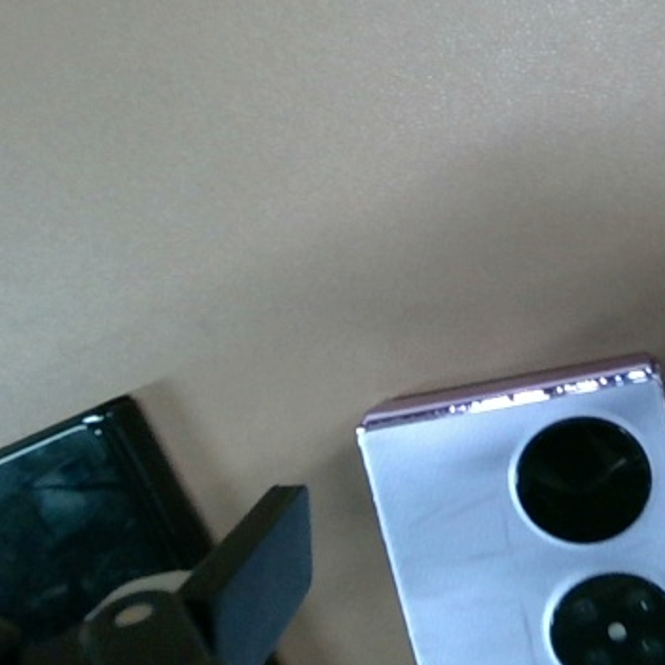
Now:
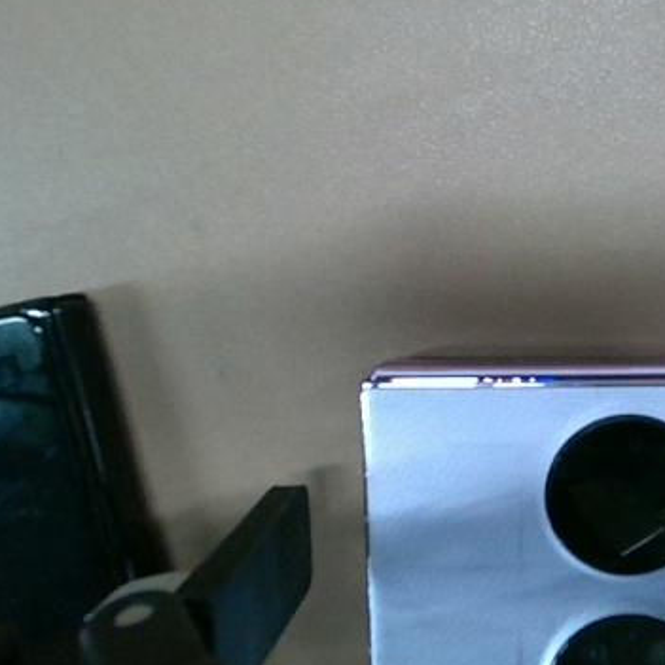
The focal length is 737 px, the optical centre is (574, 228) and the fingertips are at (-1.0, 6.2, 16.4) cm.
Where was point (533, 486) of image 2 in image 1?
[506, 486]
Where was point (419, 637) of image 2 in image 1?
[443, 617]
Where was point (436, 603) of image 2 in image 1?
[450, 589]
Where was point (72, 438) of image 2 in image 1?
[144, 509]
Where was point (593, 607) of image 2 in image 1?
[575, 572]
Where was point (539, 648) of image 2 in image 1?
[538, 611]
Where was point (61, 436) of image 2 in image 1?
[135, 510]
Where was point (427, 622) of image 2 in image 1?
[446, 605]
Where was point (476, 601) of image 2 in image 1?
[481, 583]
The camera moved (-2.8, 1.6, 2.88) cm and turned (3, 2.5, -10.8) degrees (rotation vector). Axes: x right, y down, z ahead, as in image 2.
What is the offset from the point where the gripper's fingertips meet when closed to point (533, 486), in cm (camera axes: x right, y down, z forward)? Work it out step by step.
In image 1: (506, 486)
Lens distortion: small
Corrected for the turn = (506, 486) rotated by (-3, -2.5, 10.8) degrees = (420, 511)
Parallax in x = 420 - 533 = -113 px
Pixels from centre = 420 - 574 = -154 px
Depth = (focal length * move right - pixels from centre * move ahead) / parallax = (737 * (-2.8) - (-154) * 2.88) / (-113) = (-2063.6 - (-443.52)) / (-113) = -1620.08 / (-113) = 14.3 cm
Right of the camera = (x - centre x) * depth / focal length = (533 - 574) * 14.3 / 737 = -0.8 cm
Down from the camera = (y - centre y) * depth / focal length = (486 - 228) * 14.3 / 737 = 5.0 cm
Offset = (right, down, depth) - fingertips = (-0.8, 5.0, 14.3) - (-1.0, 6.2, 16.4) = (0.2, -1.2, -2.1) cm
Is that point where the fingertips would close? maybe
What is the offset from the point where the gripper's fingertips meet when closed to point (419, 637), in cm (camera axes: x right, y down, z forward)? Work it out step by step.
In image 1: (443, 617)
Lens distortion: small
Corrected for the turn = (443, 617) rotated by (-3, -2.5, 10.8) degrees = (328, 636)
Parallax in x = 328 - 419 = -91 px
Pixels from centre = 328 - 574 = -246 px
Depth = (focal length * move right - pixels from centre * move ahead) / parallax = (737 * (-2.8) - (-246) * 2.88) / (-91) = (-2063.6 - (-708.48)) / (-91) = -1355.12 / (-91) = 14.9 cm
Right of the camera = (x - centre x) * depth / focal length = (419 - 574) * 14.9 / 737 = -3.1 cm
Down from the camera = (y - centre y) * depth / focal length = (637 - 228) * 14.9 / 737 = 8.3 cm
Offset = (right, down, depth) - fingertips = (-3.1, 8.3, 14.9) - (-1.0, 6.2, 16.4) = (-2.1, 2.1, -1.5) cm
Is that point where the fingertips would close? no
